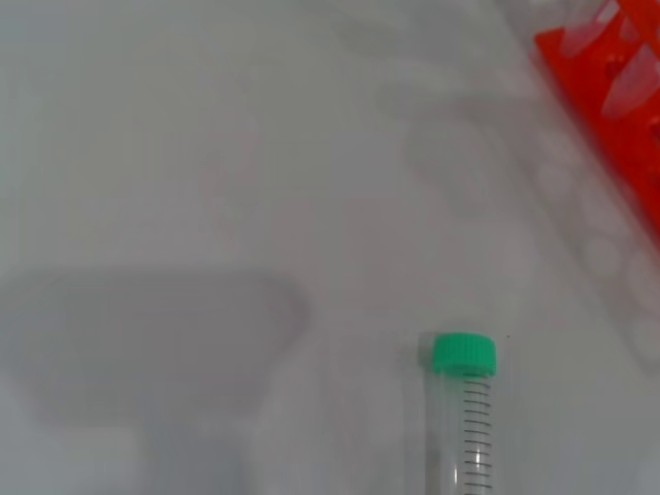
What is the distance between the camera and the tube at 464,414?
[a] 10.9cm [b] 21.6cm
b
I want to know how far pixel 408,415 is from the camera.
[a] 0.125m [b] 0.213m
b
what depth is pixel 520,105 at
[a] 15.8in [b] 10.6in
b
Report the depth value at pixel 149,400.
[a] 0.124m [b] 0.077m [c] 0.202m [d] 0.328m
c
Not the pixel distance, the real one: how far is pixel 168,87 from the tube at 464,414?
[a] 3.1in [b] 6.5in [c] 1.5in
b
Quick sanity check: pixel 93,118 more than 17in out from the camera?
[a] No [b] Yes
a
